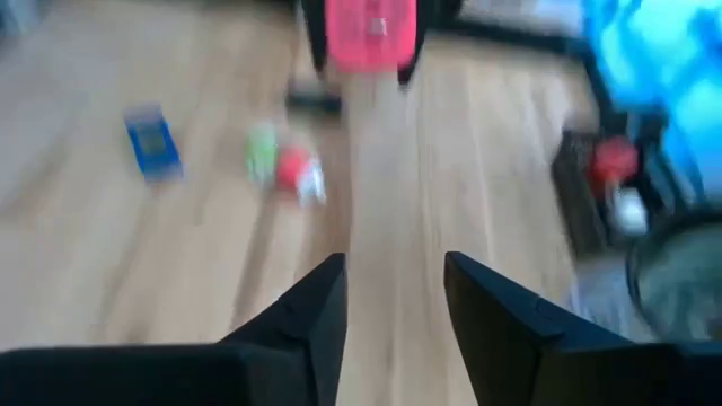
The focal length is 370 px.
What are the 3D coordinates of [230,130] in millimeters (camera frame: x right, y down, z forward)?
(-145, -76, 383)

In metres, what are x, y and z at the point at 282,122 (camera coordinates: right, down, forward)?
(-0.094, -0.088, 0.400)

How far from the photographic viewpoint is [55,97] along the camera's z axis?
0.370m

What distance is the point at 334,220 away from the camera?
1.132 feet

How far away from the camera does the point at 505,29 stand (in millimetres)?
539

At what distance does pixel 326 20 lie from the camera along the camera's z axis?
0.496 feet

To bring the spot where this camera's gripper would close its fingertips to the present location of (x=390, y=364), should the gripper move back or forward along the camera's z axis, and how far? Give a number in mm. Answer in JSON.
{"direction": "forward", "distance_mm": 175}

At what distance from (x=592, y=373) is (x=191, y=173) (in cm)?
36.5

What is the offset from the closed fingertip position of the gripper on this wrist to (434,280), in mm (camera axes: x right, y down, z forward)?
(49, 51, 219)

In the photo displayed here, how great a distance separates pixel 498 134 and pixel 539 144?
53 millimetres

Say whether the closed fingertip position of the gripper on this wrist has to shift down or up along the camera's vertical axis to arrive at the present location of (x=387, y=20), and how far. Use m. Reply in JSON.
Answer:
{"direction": "up", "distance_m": 0.087}

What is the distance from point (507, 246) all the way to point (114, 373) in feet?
1.188

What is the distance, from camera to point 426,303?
0.315m

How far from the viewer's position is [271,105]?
0.410 metres

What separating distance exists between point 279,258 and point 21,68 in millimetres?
353

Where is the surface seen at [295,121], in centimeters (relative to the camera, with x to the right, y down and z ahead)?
(-8.1, -9.0, 40.2)

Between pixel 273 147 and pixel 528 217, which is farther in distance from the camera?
pixel 528 217

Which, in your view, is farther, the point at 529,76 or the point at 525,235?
the point at 529,76

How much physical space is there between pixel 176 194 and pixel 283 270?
0.125 meters

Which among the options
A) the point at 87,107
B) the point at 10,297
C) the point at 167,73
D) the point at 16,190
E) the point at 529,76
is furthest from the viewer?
the point at 529,76

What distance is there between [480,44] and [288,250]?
0.414 meters

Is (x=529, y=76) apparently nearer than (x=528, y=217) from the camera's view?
No

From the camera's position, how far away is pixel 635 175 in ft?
1.300

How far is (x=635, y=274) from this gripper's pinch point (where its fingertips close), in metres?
0.171

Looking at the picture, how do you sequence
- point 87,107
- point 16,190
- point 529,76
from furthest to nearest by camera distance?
1. point 529,76
2. point 87,107
3. point 16,190

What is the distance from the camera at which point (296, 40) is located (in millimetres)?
475

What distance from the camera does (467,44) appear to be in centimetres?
52.7
